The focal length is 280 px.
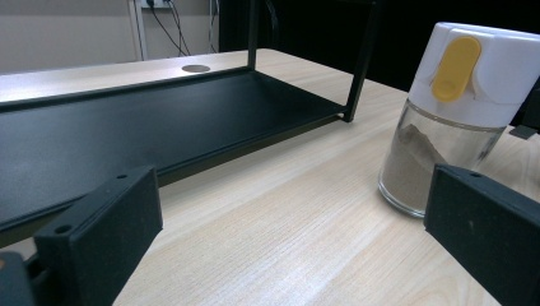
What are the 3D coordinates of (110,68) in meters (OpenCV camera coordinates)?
(-0.260, -0.139, 0.447)

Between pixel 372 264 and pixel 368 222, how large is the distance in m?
0.037

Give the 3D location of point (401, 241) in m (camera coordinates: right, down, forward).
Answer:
(0.089, 0.059, 0.186)

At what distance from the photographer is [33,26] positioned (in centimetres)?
116.4

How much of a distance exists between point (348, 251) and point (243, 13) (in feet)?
4.413

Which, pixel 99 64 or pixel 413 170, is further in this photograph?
pixel 99 64

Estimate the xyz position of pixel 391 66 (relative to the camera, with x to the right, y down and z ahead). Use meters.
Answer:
(0.430, -0.306, 0.975)

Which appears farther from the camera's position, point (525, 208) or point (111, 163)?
point (111, 163)

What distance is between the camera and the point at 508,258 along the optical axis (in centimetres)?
6.6

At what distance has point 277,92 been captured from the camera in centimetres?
38.2

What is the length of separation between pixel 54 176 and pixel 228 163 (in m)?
0.128

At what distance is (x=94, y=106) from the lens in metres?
0.298

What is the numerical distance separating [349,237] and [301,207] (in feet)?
0.132

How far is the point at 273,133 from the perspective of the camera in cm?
26.9

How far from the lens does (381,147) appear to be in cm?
29.8

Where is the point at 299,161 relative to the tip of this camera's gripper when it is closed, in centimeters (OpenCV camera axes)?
(1.8, 0.0, 14.5)

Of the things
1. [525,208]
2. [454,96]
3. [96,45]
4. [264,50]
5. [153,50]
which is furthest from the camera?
[153,50]

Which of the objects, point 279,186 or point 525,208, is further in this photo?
point 279,186

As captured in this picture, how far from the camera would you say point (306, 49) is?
1322mm

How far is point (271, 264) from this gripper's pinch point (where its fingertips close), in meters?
0.075

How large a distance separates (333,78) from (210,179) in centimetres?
36.7

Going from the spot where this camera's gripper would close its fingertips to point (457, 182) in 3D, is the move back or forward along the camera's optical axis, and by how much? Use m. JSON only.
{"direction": "back", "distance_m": 0.033}

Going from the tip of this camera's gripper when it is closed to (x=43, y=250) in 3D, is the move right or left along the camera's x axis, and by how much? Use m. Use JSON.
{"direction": "left", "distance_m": 0.054}

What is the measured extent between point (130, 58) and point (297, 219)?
1566 millimetres

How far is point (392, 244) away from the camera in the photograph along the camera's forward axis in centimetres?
18.3

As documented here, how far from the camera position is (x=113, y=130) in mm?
259

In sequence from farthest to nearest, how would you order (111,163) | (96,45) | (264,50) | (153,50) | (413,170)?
(153,50)
(96,45)
(264,50)
(111,163)
(413,170)
